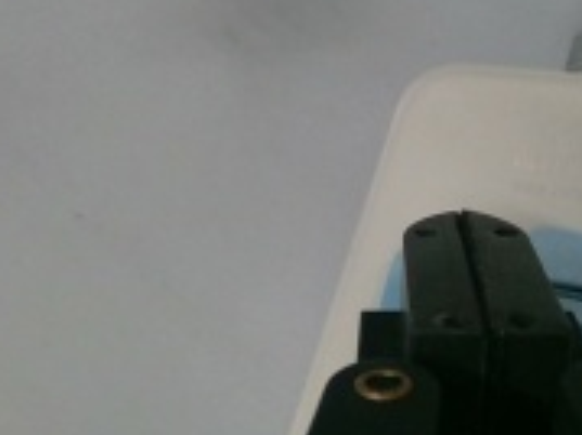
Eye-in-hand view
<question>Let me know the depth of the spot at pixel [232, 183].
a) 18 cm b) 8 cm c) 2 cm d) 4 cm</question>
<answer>a) 18 cm</answer>
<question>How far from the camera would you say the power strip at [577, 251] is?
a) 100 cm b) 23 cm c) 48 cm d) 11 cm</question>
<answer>d) 11 cm</answer>
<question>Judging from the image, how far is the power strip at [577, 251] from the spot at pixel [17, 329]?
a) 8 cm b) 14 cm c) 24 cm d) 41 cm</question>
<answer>b) 14 cm</answer>
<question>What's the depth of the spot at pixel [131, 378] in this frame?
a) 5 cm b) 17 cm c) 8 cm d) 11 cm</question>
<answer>b) 17 cm</answer>
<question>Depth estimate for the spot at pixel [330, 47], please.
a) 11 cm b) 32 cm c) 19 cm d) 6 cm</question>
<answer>c) 19 cm</answer>
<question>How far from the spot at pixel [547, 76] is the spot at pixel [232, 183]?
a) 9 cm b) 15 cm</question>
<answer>a) 9 cm</answer>
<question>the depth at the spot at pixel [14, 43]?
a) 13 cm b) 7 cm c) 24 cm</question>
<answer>c) 24 cm</answer>
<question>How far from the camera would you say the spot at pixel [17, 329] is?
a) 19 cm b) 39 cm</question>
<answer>a) 19 cm</answer>
